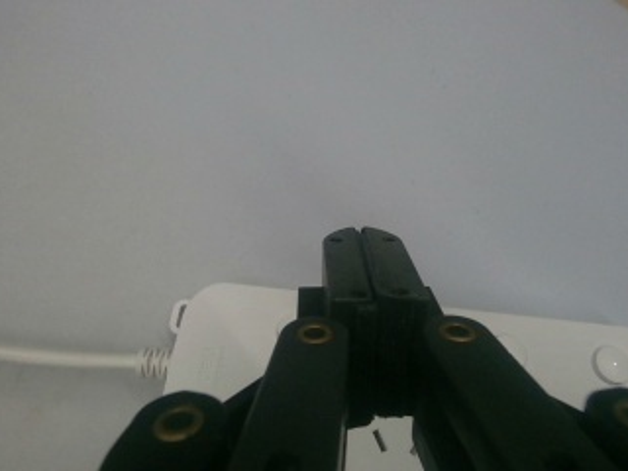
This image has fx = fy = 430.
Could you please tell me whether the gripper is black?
Yes, it's black.
Tell me how far into the scene the round button located at x=615, y=364 sits, measured from the camera. A rough figure will do.
0.17 metres
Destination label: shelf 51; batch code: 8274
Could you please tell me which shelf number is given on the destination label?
The destination label gives shelf 51.
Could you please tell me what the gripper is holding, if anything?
The gripper's jaws are closed and don't appear to be holding anything.
Estimate the camera's range to the surface at x=228, y=195. A rough figure will do.
0.23 metres
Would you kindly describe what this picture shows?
A black gripper with closed jaws is seen above a white power strip with a white cable, against a plain pale grey surface.
Which object, the surface at x=53, y=207 or the surface at x=154, y=22, has more distance to the camera?
the surface at x=154, y=22
